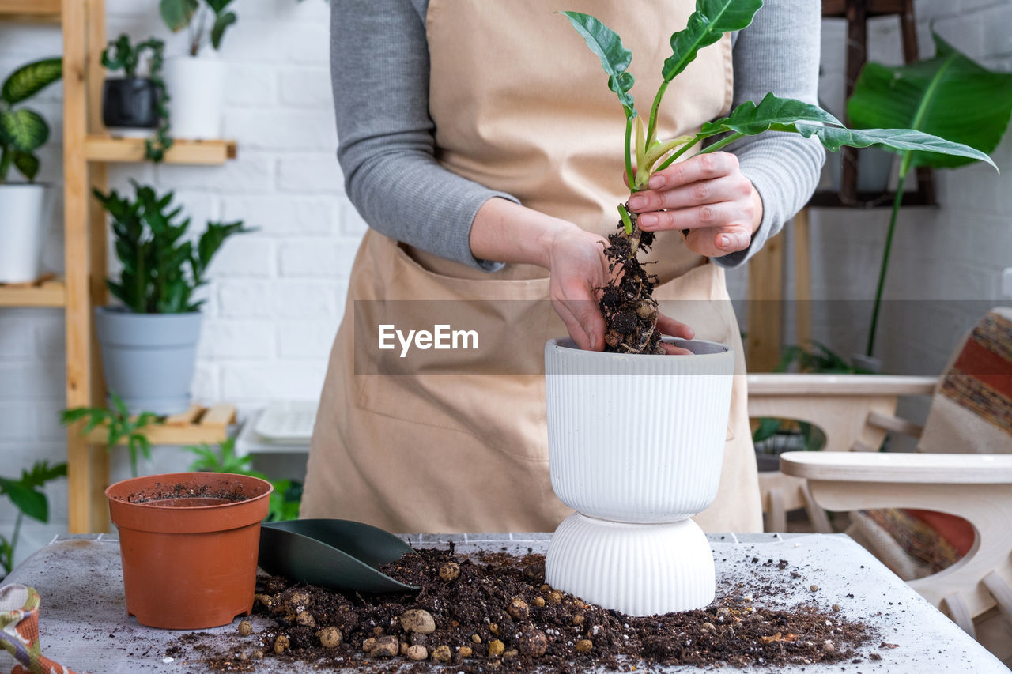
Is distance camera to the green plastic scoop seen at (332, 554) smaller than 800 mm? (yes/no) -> No
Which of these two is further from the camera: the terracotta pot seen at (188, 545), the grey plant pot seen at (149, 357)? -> The grey plant pot
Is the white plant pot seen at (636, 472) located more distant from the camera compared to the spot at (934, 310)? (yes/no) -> No
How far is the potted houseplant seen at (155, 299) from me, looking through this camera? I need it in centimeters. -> 224 cm
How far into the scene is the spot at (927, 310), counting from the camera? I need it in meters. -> 2.61 m
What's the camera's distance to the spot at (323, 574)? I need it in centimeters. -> 107 cm
